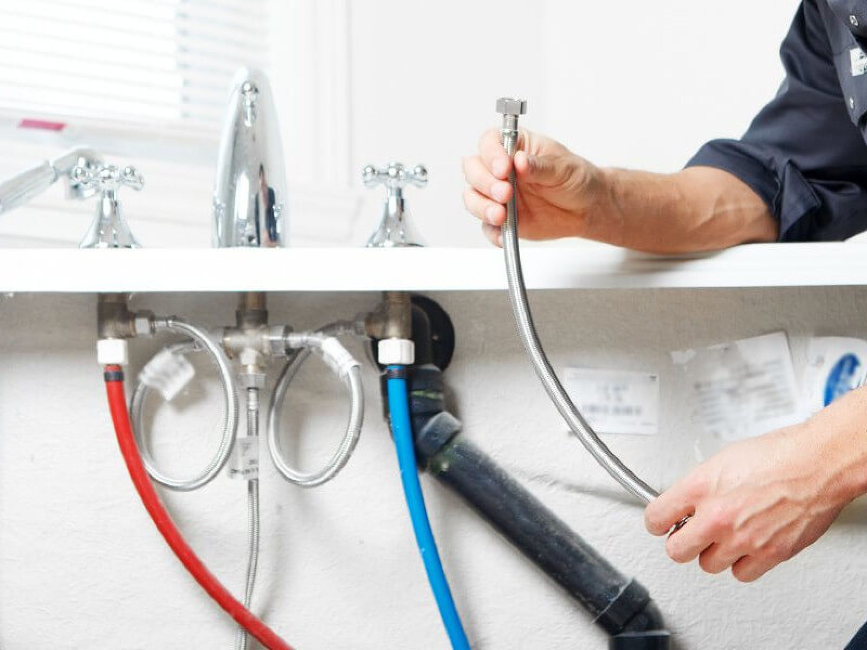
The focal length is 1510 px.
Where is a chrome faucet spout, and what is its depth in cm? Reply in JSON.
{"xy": [250, 170], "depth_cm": 155.0}
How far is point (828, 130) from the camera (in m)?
1.652
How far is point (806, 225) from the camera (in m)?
1.640
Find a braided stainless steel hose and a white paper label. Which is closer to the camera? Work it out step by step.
Braided stainless steel hose: pixel (531, 333), depth: about 135.1 cm
White paper label: pixel (742, 387), depth: about 161.7 cm
Comparison: 135.1 < 161.7
Closer: braided stainless steel hose
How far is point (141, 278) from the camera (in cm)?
148.6
